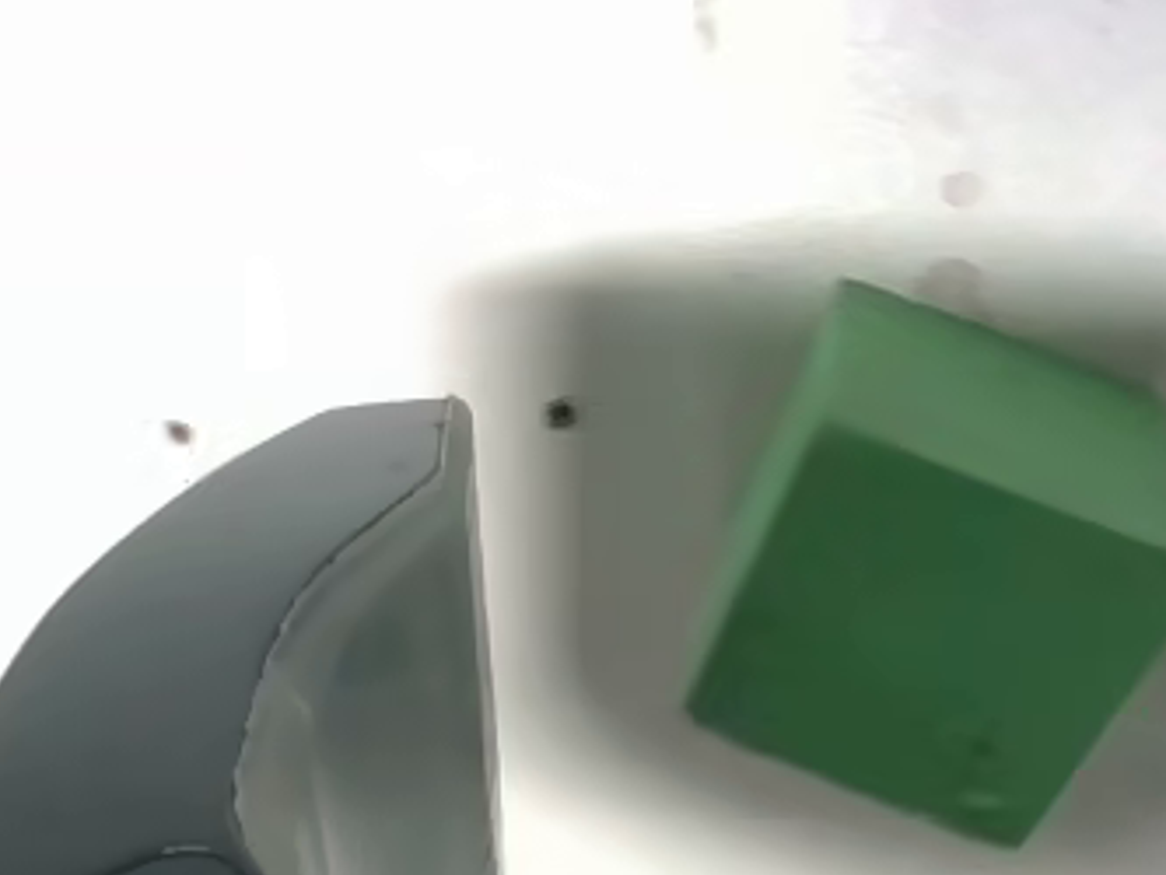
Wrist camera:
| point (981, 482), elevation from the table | 4 cm. |
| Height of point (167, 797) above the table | 11 cm. |
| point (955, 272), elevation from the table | 0 cm. |
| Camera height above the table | 16 cm. |
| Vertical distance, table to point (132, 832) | 11 cm. |
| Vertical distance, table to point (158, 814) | 11 cm. |
